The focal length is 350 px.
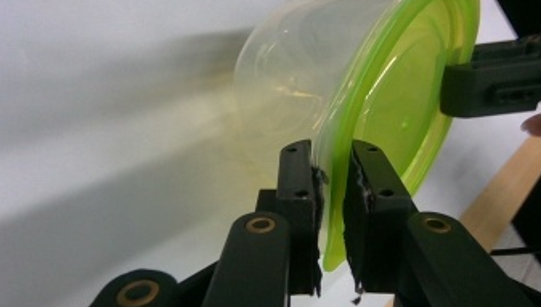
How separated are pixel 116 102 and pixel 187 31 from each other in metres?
0.05

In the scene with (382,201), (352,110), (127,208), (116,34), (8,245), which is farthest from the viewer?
(116,34)

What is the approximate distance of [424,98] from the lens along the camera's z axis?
6.07 inches

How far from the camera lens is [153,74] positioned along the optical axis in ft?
0.52

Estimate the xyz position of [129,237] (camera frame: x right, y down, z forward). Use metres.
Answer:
(-0.052, 0.031, 0.132)

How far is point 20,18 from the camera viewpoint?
0.453 ft

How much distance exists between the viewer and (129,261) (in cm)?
13.0

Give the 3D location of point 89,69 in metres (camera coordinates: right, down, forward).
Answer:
(-0.072, -0.033, 0.145)

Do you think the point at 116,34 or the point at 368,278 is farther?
the point at 116,34

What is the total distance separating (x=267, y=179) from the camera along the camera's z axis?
170 mm

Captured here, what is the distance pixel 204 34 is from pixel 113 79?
0.05 m

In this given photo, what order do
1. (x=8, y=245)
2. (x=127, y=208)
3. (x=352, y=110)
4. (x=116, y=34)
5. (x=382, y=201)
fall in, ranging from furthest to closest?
(x=116, y=34)
(x=127, y=208)
(x=8, y=245)
(x=352, y=110)
(x=382, y=201)

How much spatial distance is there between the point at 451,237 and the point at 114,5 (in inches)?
6.39

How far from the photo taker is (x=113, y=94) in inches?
5.76

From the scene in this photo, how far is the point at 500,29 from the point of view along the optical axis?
0.41 m

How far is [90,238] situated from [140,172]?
30mm

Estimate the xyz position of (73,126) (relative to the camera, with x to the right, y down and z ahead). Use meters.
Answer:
(-0.073, -0.010, 0.135)

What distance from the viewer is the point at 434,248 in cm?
6.1

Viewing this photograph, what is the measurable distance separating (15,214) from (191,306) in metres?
0.09

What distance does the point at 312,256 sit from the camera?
77 millimetres

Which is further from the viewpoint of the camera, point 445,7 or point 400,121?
point 400,121

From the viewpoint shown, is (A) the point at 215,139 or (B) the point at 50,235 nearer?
(B) the point at 50,235

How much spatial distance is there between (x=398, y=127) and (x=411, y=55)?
3.1 cm
